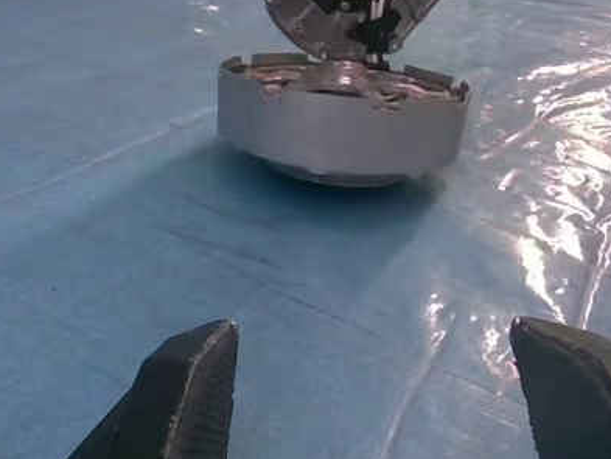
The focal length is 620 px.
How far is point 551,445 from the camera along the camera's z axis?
0.312 feet

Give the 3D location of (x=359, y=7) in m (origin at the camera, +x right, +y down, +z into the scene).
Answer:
(0.021, -0.085, 0.241)

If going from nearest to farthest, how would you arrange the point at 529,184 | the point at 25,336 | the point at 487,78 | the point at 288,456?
the point at 288,456
the point at 25,336
the point at 529,184
the point at 487,78

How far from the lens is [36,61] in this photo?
0.317 meters

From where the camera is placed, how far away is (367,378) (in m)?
0.147

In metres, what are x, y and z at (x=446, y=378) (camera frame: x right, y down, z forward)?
(0.035, 0.037, 0.149)

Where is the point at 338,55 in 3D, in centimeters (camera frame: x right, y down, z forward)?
(1.3, -6.8, 24.5)

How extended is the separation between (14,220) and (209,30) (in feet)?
0.762

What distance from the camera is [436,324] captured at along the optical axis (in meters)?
0.167

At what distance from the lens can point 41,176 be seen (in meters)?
0.218

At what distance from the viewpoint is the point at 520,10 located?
51.8cm

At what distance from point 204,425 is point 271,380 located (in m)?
0.061

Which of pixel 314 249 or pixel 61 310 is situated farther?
pixel 314 249

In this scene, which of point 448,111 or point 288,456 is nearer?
point 288,456

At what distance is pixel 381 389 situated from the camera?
144 mm

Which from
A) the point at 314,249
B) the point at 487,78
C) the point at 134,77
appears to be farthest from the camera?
the point at 487,78

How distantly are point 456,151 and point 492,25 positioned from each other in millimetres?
290

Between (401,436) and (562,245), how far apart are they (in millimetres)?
109

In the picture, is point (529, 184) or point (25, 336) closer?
point (25, 336)

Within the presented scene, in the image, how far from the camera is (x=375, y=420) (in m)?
0.136

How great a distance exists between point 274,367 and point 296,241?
0.057 meters

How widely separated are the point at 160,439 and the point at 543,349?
62 mm

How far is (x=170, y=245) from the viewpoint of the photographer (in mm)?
189
